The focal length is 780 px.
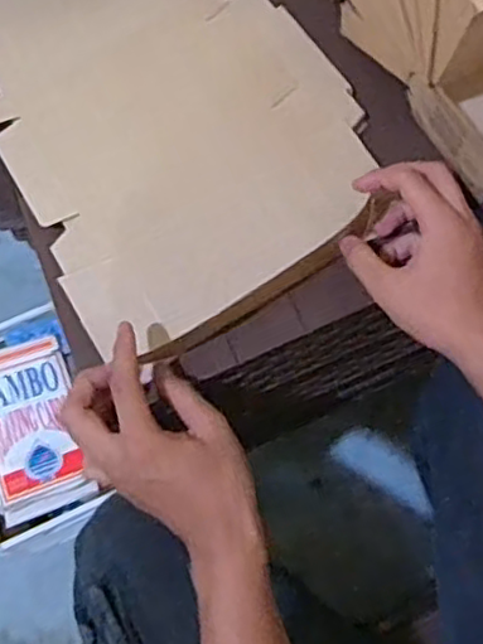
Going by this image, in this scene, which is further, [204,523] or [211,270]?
[211,270]

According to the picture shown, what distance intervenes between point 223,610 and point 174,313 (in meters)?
0.21

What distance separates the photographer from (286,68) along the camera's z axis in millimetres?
650

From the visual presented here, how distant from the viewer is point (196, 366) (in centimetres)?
57.9

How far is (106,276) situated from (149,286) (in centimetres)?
3.4

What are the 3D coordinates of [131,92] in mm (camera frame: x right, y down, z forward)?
(-94, -198, 662)

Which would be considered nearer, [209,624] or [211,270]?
[209,624]

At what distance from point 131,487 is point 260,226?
217mm

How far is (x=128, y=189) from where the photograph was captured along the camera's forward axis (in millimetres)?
625

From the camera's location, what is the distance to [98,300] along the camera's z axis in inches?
23.26

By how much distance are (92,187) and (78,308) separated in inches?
4.07

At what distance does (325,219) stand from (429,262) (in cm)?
10.5

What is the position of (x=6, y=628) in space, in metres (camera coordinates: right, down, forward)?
(-0.310, 0.404, 1.096)

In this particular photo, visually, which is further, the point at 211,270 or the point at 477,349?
the point at 211,270

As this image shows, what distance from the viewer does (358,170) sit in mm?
594

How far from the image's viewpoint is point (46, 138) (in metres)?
0.64

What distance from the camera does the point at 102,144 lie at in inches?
25.30

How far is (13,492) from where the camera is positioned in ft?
3.47

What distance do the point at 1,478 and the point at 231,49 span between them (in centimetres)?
66.0

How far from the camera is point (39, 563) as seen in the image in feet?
3.56

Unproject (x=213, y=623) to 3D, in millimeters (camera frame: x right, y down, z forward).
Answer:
(-16, 179, 484)
